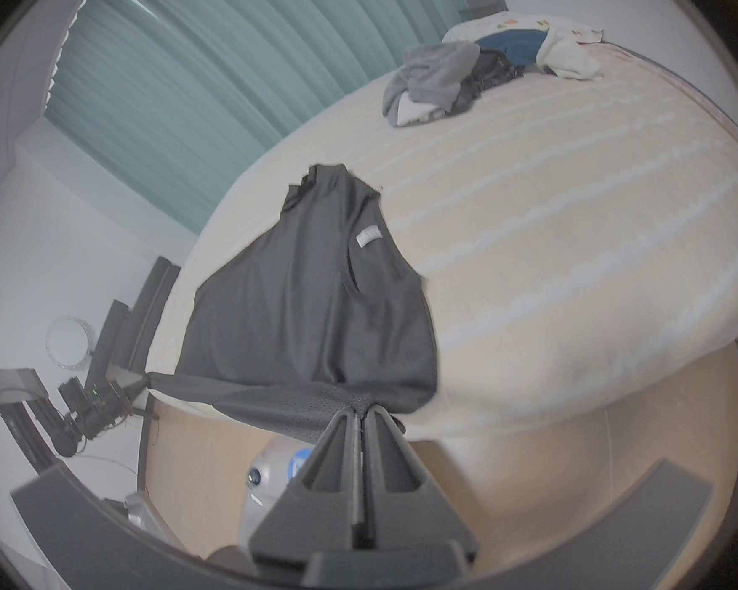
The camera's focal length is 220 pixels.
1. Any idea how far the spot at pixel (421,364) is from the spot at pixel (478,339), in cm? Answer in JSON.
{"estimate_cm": 5}
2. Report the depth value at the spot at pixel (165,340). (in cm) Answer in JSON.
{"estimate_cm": 57}
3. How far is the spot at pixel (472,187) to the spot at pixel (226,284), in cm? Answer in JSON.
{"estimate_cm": 51}
